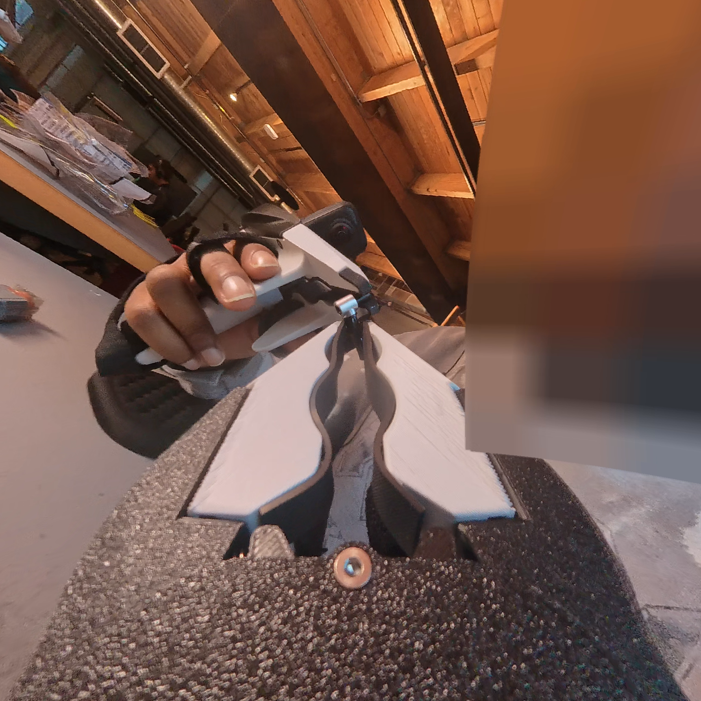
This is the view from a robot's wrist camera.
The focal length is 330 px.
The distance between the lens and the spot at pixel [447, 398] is 92 mm.
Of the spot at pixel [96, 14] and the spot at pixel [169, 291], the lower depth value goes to the spot at pixel [169, 291].
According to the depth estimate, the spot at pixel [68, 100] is 5107 mm from the camera.
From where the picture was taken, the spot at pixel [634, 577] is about 176 mm away.
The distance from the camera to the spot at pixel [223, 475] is 71 mm.
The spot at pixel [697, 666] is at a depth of 147 mm.
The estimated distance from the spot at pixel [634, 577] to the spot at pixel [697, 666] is 37 mm.
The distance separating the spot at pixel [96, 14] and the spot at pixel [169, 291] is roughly 7494 mm.
